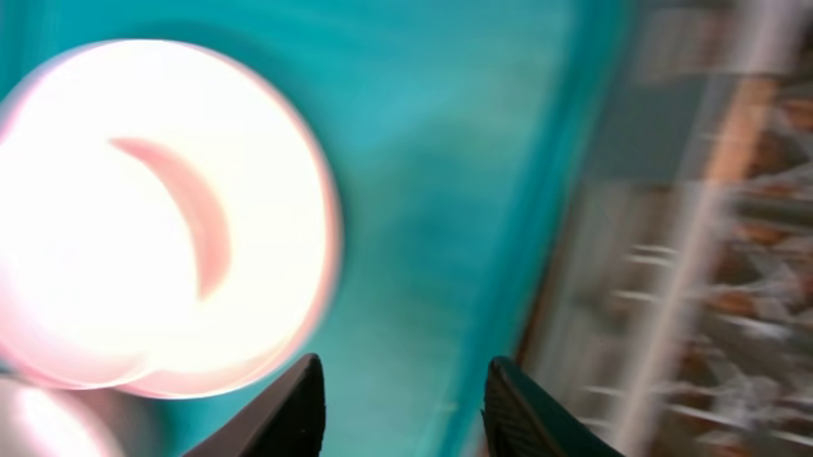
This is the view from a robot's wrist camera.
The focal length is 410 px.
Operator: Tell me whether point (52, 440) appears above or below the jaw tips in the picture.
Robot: below
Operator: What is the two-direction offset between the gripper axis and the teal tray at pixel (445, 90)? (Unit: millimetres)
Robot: right by 20 mm; up by 48 mm
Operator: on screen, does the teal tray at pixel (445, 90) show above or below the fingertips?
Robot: above
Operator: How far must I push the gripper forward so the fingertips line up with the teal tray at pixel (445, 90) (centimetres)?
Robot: 14.3 cm
